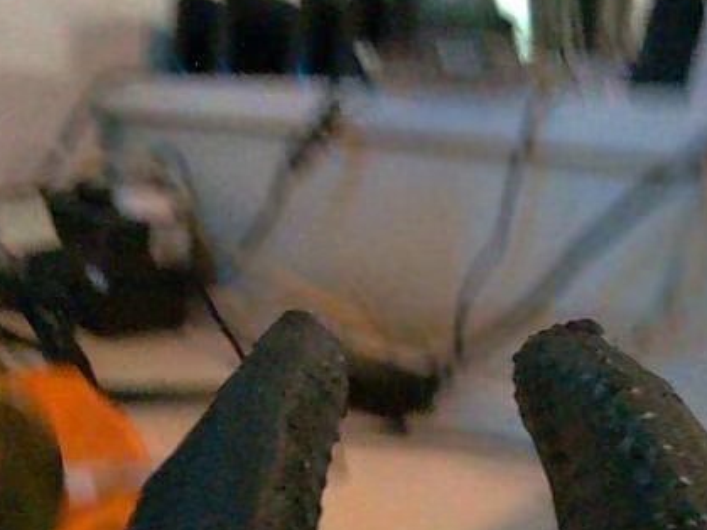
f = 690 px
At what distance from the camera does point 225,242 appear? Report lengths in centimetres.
65.8
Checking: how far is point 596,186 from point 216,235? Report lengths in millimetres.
384
